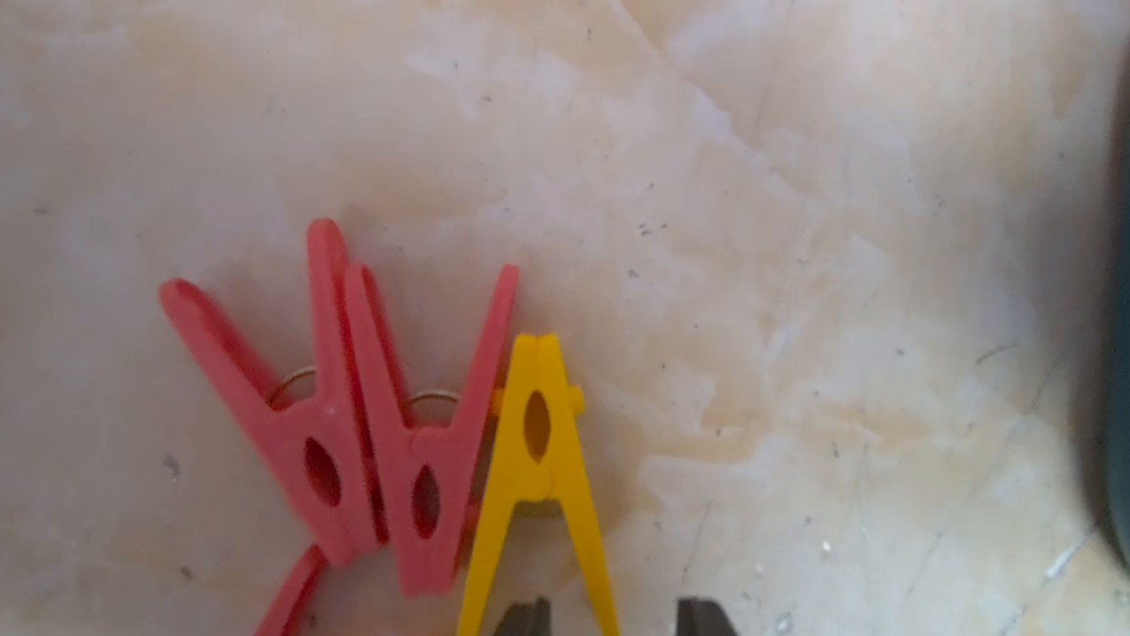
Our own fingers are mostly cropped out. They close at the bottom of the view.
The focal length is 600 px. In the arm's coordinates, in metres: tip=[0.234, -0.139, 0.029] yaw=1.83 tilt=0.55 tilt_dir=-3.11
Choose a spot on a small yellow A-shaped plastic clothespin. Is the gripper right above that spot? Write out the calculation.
Small yellow A-shaped plastic clothespin: at (543, 471)
Going straight down, the gripper lands at: (596, 588)
Offset right in the picture ≈ -0.010 m
Offset up in the picture ≈ 0.021 m
Picture right, in the arm's axes = (cos(yaw), sin(yaw)) = (cos(1.83), sin(1.83)) = (-0.256, 0.967)
Picture up, in the arm's axes = (-sin(yaw), cos(yaw)) = (-0.967, -0.256)
Move = offset right · picture right + offset up · picture up = -0.010 · (-0.256, 0.967) + 0.021 · (-0.967, -0.256) = (-0.018, -0.015) m
New position = tip + move = (0.234, -0.139) + (-0.018, -0.015) = (0.216, -0.154) m
Distance to move = √((-0.018)² + (-0.015)²) = 0.023 m
Lined up (within 0.02 m)? 0.023 ≥ 0.02, so no
